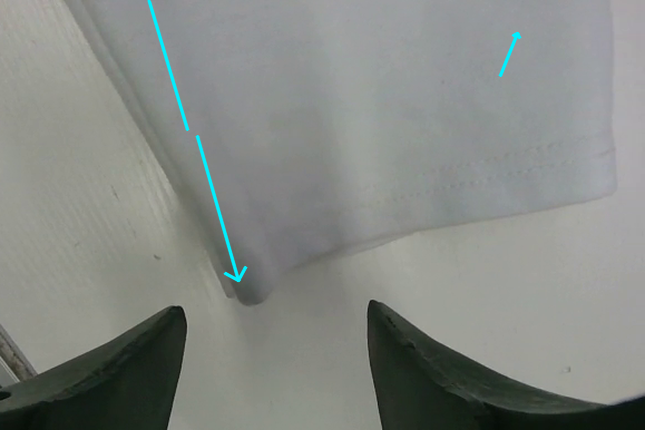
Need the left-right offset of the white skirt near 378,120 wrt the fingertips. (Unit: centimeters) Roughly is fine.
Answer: Right: 4 centimetres
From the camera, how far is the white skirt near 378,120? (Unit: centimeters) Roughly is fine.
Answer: ~16 centimetres
